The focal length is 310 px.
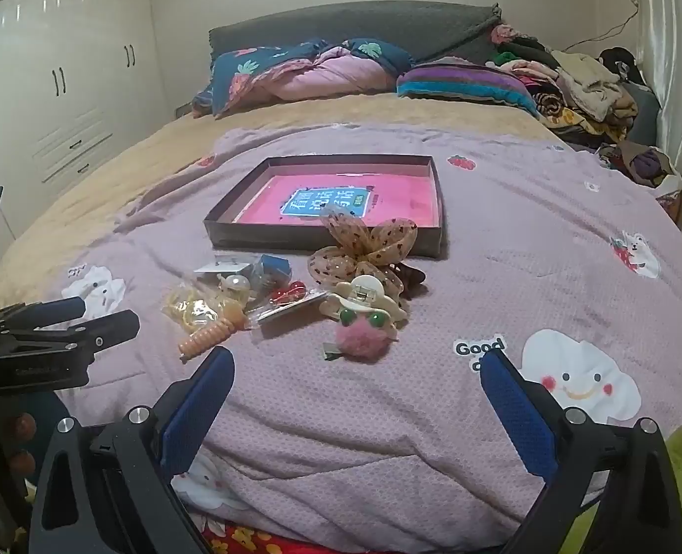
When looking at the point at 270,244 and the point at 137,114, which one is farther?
the point at 137,114

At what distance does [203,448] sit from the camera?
0.689 ft

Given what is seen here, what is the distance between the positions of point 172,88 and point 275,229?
296.1cm

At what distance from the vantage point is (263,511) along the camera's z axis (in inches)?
7.31

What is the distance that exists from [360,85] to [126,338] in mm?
1438

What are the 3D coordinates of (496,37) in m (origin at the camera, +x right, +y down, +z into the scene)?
(1.001, -1.575, 1.334)

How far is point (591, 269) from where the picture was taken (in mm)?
283

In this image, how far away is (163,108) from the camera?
2239mm

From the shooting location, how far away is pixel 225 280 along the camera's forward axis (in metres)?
0.299

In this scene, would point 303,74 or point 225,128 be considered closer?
point 225,128

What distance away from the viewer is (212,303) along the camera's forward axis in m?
0.312

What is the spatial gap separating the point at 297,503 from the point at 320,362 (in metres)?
0.123

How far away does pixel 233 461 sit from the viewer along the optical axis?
20.3cm

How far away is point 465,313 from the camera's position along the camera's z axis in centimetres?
26.6

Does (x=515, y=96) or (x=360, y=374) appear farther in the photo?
(x=515, y=96)

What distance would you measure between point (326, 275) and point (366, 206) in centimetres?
18.1

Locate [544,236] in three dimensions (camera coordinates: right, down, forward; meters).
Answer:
(0.270, -0.053, 0.337)

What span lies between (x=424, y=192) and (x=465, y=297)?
0.745 feet

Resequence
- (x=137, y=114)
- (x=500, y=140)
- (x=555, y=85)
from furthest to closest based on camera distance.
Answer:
(x=137, y=114) > (x=555, y=85) > (x=500, y=140)

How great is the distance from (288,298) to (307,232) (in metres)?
0.095

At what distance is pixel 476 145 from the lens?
595 millimetres

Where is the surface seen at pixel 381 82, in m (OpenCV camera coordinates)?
(0.182, -0.914, 1.209)

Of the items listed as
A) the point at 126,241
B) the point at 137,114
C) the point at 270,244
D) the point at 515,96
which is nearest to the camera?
the point at 270,244
